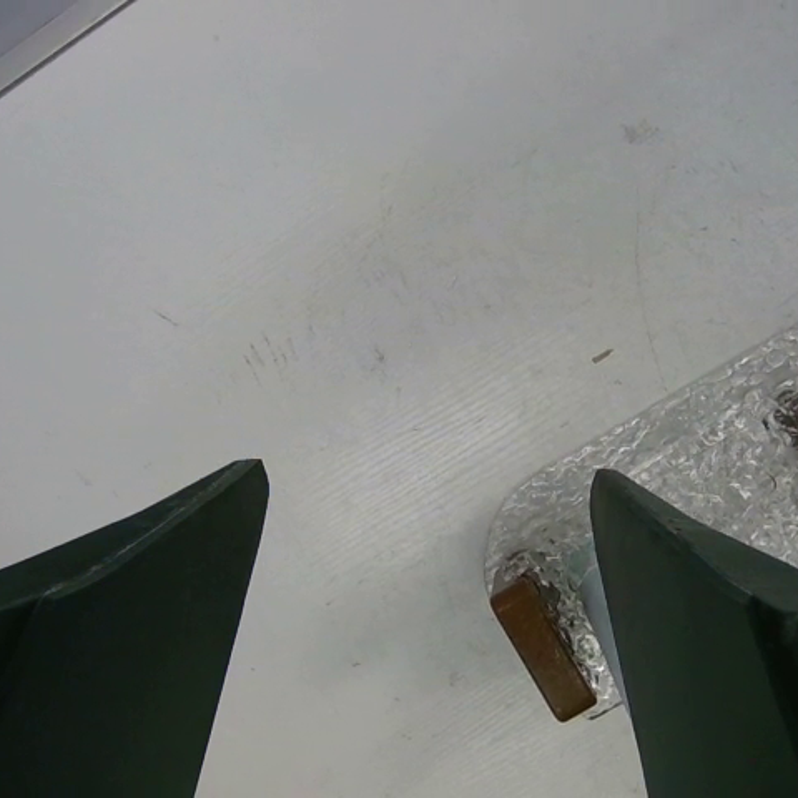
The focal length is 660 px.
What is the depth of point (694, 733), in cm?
8.6
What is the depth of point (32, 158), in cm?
41.3
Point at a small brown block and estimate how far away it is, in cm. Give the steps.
Pixel: (519, 605)
Edge pixels: (509, 587), (576, 714)
Span in the image = sqrt((576 - 509)^2 + (714 - 587)^2) = 144 px
Physical span: about 5.8 cm
Depth = focal length * physical span / span in the image = 660 * 5.8 / 144 = 26.6 cm
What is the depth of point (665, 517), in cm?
10.9
